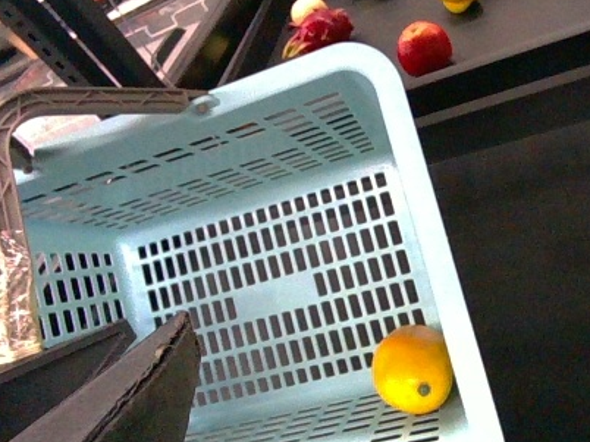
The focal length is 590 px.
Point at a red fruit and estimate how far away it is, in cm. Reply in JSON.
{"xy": [424, 47], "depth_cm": 95.4}
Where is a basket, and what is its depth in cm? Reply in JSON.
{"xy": [272, 210], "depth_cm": 58.1}
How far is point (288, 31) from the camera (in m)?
1.433
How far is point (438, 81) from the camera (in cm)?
85.0
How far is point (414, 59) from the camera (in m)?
0.965
